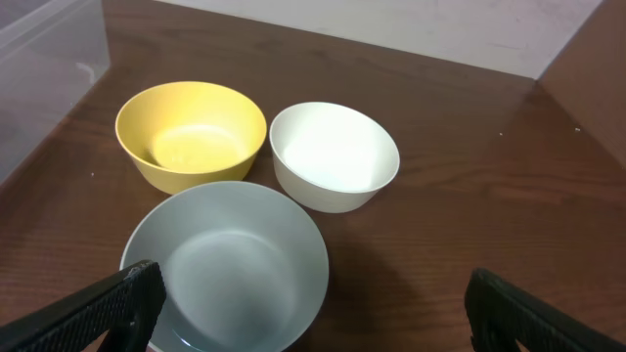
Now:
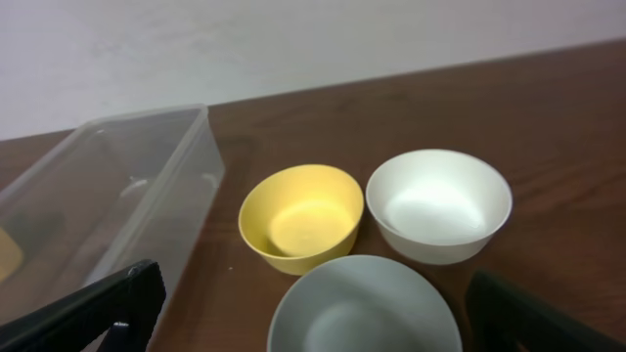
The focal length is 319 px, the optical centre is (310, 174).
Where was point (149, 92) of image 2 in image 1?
out of view
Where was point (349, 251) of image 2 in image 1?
[239, 180]
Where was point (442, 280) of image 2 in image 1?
[323, 225]
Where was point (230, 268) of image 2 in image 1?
[91, 174]
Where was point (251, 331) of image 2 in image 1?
[105, 245]
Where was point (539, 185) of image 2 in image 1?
[419, 163]
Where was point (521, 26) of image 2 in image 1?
[440, 29]
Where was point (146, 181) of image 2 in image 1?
out of view
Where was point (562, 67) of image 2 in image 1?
[459, 77]
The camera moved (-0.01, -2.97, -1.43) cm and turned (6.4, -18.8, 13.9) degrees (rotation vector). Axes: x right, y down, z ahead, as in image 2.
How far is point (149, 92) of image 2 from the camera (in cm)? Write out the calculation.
In image 1: out of view, so can't triangulate
Depth ~ 61.6 cm
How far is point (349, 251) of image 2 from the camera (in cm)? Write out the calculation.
In image 1: (239, 180)
Lens distortion: small
Corrected for the turn = (239, 180) rotated by (-6.4, 18.8, -13.9) degrees = (352, 220)
Parallax in y = 220 - 251 = -31 px
Pixels from centre = 220 - 174 = 46 px
Depth = (focal length * move down - pixels from centre * move ahead) / parallax = (319 * (-2.97) - 46 * (-1.43)) / (-31) = (-947.43 - (-65.78)) / (-31) = -881.65 / (-31) = 28.4 cm
